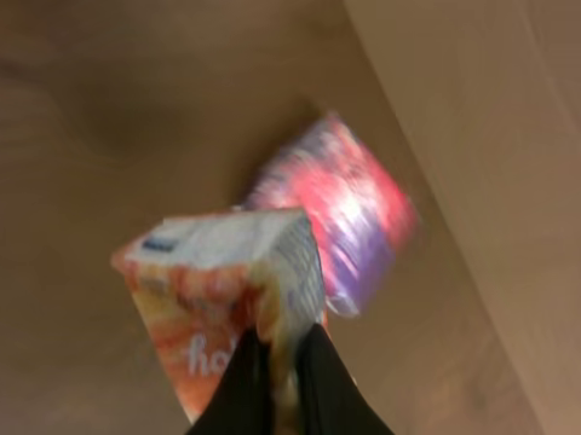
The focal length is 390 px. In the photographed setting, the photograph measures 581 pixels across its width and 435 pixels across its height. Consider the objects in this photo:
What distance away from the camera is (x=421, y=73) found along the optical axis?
45.6 cm

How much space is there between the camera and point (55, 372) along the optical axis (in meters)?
0.262

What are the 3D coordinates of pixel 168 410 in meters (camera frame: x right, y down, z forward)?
(-0.092, 0.146, 0.293)

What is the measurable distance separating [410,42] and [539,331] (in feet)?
1.212

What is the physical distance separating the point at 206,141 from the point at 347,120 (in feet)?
0.597

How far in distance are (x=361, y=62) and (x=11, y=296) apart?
0.446m

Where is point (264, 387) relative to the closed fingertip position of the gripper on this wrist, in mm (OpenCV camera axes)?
(-1, -5, -28)

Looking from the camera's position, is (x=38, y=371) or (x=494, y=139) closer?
(x=38, y=371)

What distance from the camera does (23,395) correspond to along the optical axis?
250 mm

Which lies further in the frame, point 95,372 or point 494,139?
point 494,139

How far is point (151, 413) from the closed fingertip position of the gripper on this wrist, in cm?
24.2

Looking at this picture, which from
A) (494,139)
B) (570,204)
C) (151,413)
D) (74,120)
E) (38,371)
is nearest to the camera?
(38,371)

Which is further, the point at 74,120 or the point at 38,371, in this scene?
the point at 74,120

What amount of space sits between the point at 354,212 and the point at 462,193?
16.8cm

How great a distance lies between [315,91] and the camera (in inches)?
17.62

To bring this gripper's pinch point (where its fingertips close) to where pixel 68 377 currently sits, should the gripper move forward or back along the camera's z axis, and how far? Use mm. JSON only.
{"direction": "forward", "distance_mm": 170}

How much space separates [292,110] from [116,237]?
0.226 meters

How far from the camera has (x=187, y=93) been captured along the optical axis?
36.4 centimetres

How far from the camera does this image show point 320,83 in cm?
45.5

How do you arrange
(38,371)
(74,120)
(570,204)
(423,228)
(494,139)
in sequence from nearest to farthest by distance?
1. (38,371)
2. (74,120)
3. (570,204)
4. (494,139)
5. (423,228)

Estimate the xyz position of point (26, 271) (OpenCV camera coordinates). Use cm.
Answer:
(-18.6, 3.8, 26.7)

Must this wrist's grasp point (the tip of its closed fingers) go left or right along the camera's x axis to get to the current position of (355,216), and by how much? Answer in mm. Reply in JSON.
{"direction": "right", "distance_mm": 67}

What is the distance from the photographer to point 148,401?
0.287 metres

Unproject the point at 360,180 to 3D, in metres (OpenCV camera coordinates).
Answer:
(0.071, -0.038, 0.403)

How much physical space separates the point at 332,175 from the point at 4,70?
28.7 cm

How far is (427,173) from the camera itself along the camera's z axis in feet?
1.643

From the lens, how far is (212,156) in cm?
36.2
